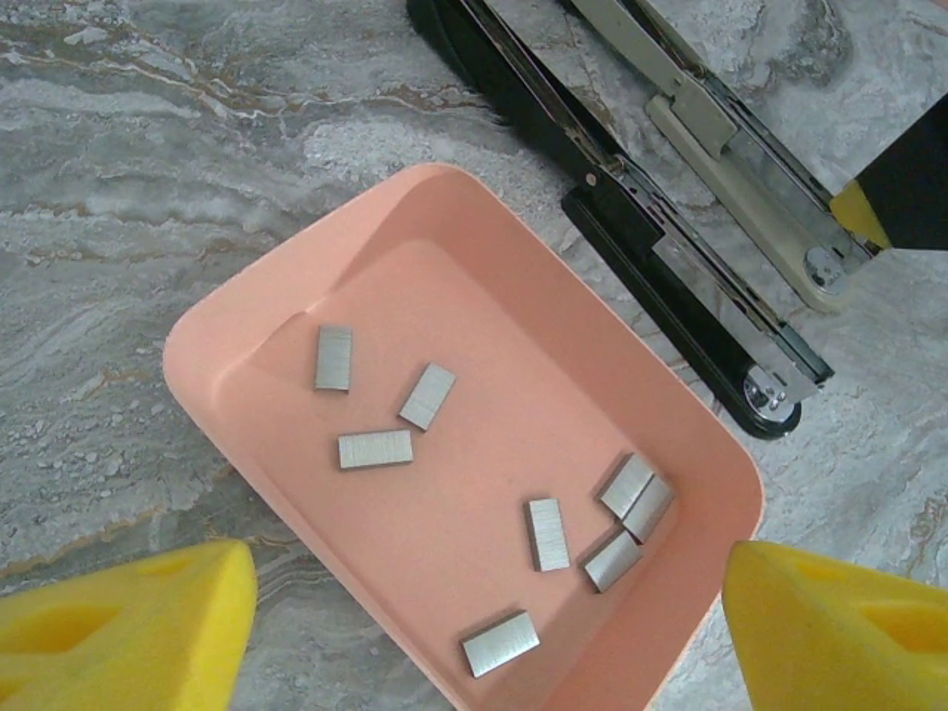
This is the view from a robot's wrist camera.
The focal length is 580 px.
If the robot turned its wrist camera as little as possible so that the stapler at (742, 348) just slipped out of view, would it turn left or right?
left

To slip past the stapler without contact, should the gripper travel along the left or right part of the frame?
left

